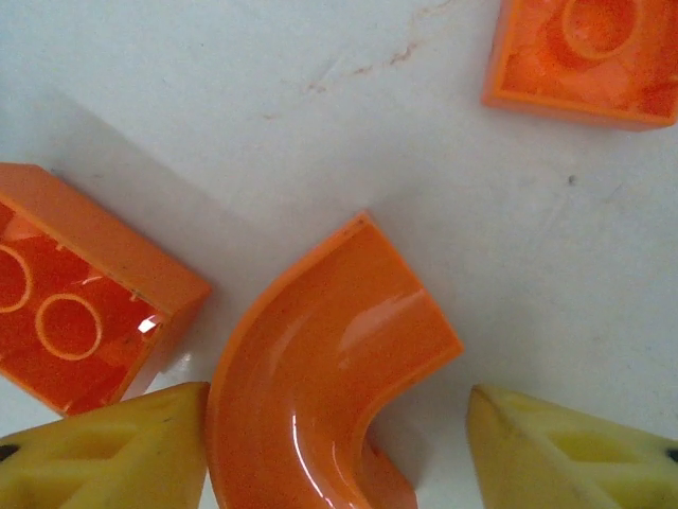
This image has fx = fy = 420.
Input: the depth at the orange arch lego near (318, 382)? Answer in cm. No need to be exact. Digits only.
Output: 8
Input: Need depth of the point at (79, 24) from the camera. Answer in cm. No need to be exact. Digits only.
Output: 9
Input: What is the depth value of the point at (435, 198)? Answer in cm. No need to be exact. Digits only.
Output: 9
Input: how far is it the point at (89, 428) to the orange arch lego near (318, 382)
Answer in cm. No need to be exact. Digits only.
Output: 4
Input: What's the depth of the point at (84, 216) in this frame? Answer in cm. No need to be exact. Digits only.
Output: 8
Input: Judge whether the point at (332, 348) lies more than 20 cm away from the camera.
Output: no
